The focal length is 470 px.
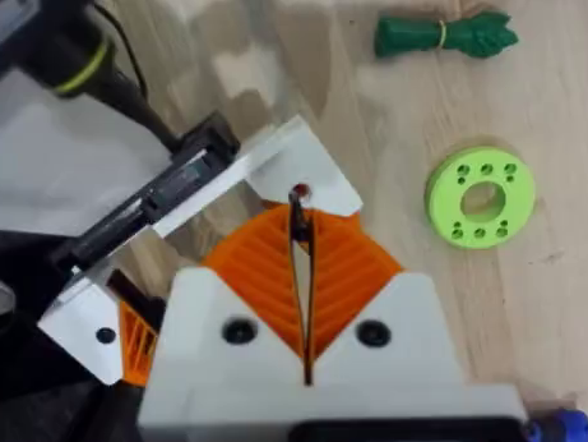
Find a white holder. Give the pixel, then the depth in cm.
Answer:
[263, 169], 22.7 cm

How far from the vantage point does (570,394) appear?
491mm

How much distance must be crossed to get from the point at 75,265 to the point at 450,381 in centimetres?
18.1

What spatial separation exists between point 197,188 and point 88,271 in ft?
0.257

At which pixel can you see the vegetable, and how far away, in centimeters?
(445, 35), 33.9 centimeters

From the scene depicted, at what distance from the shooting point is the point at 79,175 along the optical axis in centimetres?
17.6

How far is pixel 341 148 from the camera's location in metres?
0.396

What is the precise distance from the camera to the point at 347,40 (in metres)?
0.364

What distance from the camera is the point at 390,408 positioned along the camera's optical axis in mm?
107

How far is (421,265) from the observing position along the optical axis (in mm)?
436

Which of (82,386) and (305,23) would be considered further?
(82,386)

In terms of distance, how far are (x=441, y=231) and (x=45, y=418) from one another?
1.651 metres

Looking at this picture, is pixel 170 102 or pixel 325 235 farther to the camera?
pixel 170 102

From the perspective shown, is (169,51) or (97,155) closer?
(97,155)

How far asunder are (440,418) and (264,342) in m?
0.054

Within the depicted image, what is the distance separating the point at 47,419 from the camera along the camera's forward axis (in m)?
1.575

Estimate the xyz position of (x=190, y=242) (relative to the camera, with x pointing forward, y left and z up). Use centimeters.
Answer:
(42.9, 9.5, -1.9)

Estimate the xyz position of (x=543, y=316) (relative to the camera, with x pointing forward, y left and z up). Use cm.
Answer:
(45.6, -24.3, -9.3)

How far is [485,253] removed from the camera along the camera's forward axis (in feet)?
1.415
